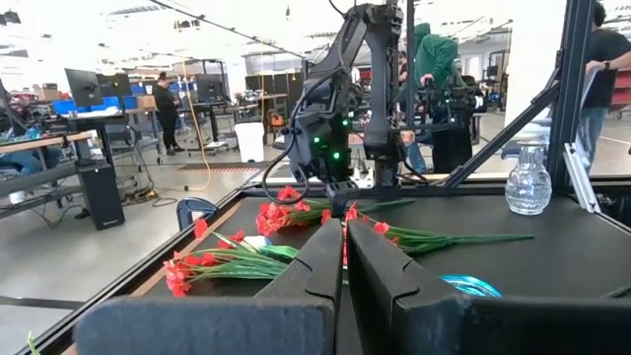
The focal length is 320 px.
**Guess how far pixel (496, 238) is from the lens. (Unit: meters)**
0.515 meters.

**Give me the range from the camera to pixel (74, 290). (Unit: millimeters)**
2197 millimeters.

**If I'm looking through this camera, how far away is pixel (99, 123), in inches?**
139.5 inches.

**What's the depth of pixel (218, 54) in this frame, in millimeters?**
4863 millimeters.

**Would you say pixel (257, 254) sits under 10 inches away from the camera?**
No.

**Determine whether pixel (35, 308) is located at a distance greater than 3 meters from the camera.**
No.

